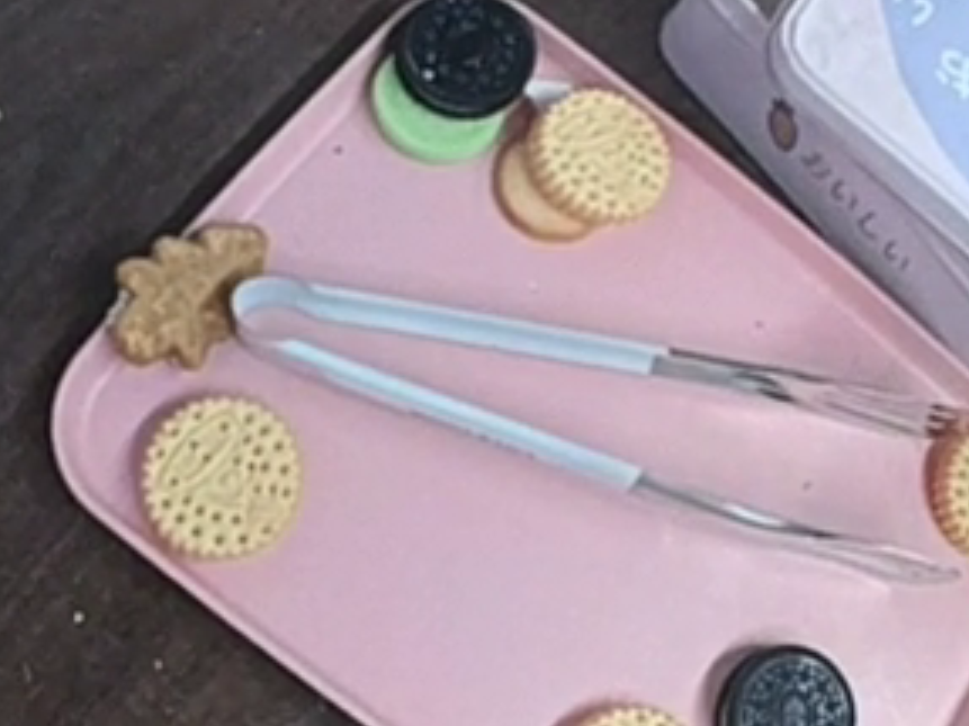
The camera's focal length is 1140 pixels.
Operator: Suppose the black cookie located at <788, 717> moved straight down the image without any sideways drift. Would it end up in the right half of the frame?
Robot: Yes.
Operator: From the point of view of a person staring straight into this camera, is the black cookie located at <788, 717> toward their right or left?
Robot: Left.
Operator: Does the tan biscuit located at <173, 315> come after or before the image centre in a left-to-right scan?
Robot: Before.
